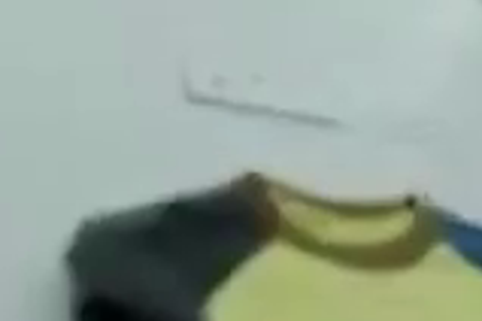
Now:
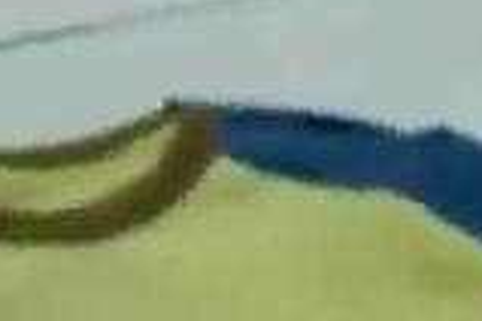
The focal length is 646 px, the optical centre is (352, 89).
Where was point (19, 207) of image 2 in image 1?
[308, 231]
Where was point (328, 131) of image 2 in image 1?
out of view
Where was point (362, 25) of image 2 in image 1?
out of view
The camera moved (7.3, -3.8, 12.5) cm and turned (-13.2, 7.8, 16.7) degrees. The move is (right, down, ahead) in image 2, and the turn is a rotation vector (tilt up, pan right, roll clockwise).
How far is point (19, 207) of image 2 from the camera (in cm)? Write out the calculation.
Match in image 1: (308, 231)
Lens distortion: too large to triangulate
Depth by eye ≈ 22.7 cm
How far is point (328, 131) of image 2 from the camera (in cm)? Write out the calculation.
Match in image 1: out of view, so can't triangulate
Depth by eye ≈ 32.4 cm
